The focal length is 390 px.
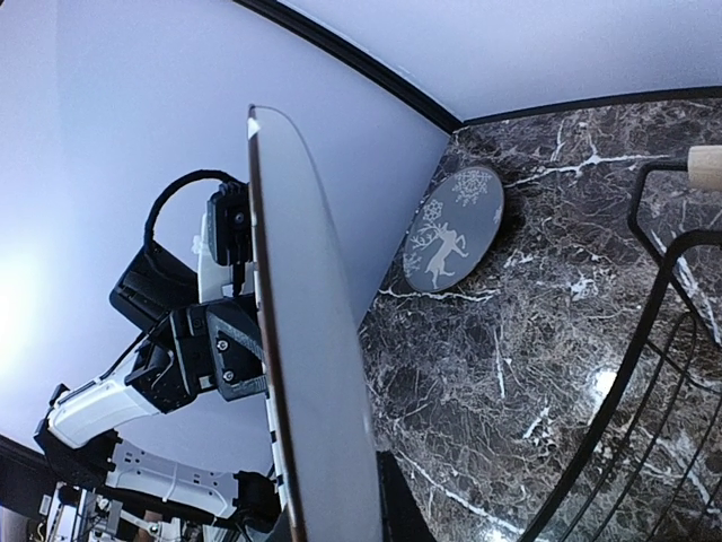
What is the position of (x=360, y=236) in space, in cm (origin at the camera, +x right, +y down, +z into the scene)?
(1.9, -6.7, 73.2)

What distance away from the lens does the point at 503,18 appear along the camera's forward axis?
15.16 inches

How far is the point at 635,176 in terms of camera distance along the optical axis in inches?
12.78

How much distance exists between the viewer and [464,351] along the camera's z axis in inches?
18.06

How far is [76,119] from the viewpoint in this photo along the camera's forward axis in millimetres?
511

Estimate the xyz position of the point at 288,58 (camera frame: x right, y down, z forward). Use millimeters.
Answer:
(-113, -387, 624)

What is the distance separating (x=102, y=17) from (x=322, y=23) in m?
0.408

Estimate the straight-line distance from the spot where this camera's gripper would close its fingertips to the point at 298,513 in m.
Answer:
0.054

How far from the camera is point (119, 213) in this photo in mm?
572

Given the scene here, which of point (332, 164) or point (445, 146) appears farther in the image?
point (445, 146)

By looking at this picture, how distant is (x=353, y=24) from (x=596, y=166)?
44.9 cm

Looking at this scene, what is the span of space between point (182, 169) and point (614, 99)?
0.658 metres

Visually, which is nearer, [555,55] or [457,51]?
[555,55]

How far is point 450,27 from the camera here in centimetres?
45.7

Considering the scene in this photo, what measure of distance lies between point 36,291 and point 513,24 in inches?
33.50

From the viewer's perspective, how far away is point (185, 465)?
0.489m

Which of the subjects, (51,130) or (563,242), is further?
(51,130)

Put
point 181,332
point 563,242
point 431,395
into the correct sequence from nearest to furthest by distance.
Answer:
point 181,332 → point 563,242 → point 431,395

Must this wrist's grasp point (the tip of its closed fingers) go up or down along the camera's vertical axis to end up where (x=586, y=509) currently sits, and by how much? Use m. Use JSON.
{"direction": "down", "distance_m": 0.148}

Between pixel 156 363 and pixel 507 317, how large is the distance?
0.378m

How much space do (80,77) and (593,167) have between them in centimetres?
79.1

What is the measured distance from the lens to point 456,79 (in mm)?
590

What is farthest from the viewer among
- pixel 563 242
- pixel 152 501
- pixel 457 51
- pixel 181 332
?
pixel 152 501

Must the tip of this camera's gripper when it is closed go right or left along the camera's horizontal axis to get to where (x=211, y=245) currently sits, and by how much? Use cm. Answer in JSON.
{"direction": "left", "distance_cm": 9.5}

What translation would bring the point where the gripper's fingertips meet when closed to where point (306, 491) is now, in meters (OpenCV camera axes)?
(-0.006, -0.023, -0.049)

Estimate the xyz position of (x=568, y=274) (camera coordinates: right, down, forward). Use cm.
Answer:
(23.2, 0.3, 36.8)

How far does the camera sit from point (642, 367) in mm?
257
